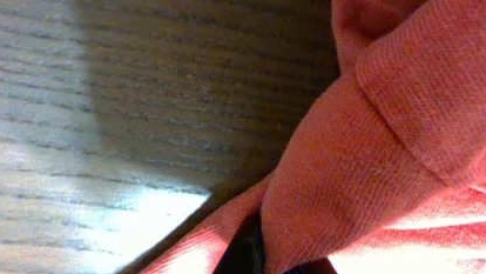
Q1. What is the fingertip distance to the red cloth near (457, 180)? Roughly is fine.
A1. 5 centimetres

